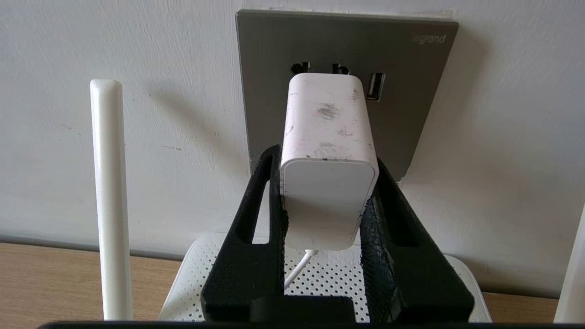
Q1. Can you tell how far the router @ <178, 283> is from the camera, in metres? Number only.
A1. 0.189

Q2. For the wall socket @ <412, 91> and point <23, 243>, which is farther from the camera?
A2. point <23, 243>

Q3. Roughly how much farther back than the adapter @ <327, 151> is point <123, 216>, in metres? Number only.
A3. 0.059

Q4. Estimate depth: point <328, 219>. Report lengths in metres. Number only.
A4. 0.107

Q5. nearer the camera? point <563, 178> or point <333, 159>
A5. point <333, 159>

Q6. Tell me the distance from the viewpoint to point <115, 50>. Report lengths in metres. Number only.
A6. 0.135

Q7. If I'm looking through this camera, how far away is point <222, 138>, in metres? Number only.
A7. 0.159

